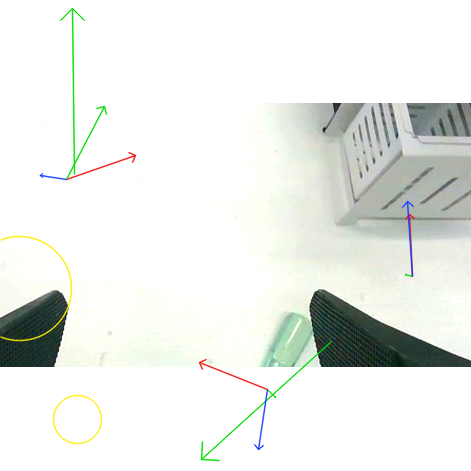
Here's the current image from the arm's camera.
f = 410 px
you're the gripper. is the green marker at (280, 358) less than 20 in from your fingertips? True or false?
True
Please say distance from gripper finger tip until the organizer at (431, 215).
About 13.7 in from the organizer at (431, 215).
